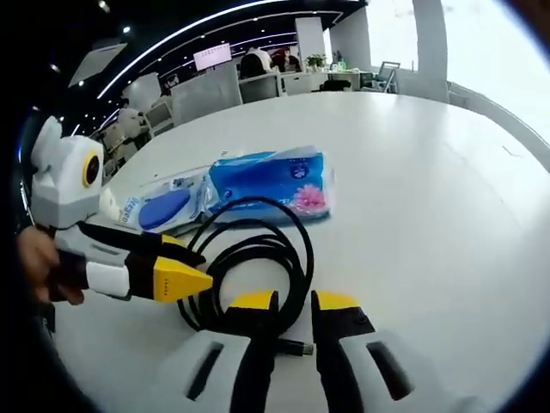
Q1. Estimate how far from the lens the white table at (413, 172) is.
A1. approx. 9.5 inches

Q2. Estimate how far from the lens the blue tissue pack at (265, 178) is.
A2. approx. 8.0 inches

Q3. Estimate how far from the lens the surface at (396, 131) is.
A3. approx. 14.0 inches

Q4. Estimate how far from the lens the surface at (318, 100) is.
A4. approx. 24.7 inches

